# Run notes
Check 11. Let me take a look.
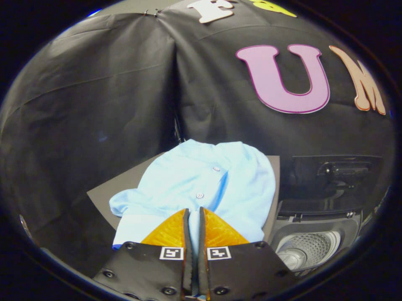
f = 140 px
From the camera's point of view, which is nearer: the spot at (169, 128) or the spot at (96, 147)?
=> the spot at (96, 147)
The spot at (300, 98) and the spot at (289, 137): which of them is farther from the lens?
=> the spot at (289, 137)
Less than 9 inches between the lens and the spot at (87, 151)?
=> no
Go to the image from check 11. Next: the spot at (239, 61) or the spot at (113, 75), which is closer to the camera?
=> the spot at (113, 75)
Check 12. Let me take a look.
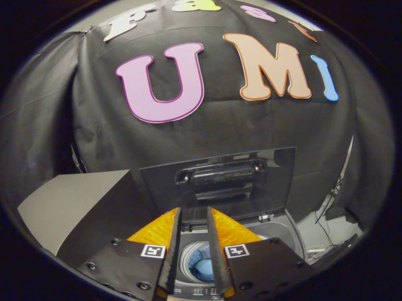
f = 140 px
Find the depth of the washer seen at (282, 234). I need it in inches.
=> approximately 9.5 inches
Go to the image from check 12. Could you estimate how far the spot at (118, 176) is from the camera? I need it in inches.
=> approximately 9.6 inches
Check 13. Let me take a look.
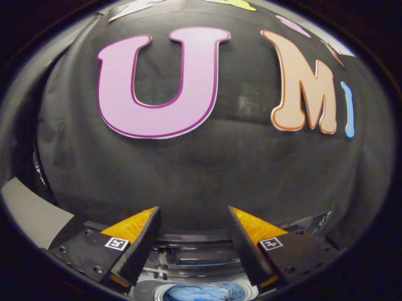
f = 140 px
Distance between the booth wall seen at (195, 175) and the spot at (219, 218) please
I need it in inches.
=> approximately 7.1 inches
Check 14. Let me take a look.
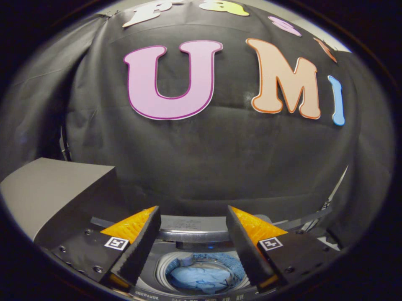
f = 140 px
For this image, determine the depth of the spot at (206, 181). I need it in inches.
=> approximately 18.0 inches
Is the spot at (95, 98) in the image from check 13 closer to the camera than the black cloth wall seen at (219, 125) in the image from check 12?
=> yes
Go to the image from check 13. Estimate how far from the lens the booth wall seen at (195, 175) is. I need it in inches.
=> approximately 11.7 inches
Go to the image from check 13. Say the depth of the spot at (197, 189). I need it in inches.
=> approximately 12.2 inches
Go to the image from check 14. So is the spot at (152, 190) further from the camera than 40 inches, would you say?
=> no
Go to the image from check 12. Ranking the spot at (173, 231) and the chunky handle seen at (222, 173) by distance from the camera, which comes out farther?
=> the chunky handle seen at (222, 173)
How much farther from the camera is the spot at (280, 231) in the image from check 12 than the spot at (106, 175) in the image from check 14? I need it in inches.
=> 2.0 inches
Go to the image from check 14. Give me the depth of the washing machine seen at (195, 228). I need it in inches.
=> approximately 12.3 inches
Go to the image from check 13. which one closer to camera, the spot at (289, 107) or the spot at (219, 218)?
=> the spot at (289, 107)
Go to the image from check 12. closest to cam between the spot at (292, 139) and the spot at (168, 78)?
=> the spot at (168, 78)
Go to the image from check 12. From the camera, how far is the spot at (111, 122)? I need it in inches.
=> approximately 17.5 inches
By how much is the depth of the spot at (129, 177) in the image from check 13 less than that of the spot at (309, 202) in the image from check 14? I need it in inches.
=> 8.7 inches
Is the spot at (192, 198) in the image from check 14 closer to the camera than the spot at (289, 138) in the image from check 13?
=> no
